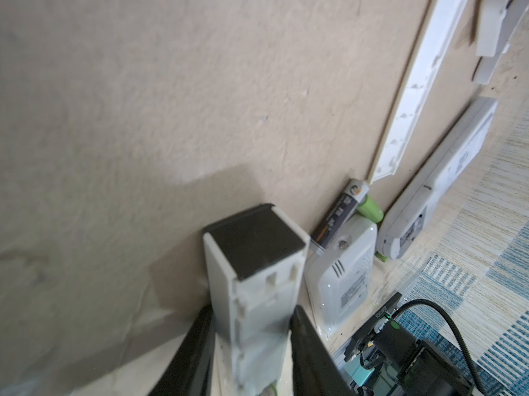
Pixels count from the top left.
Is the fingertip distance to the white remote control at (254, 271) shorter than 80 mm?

yes

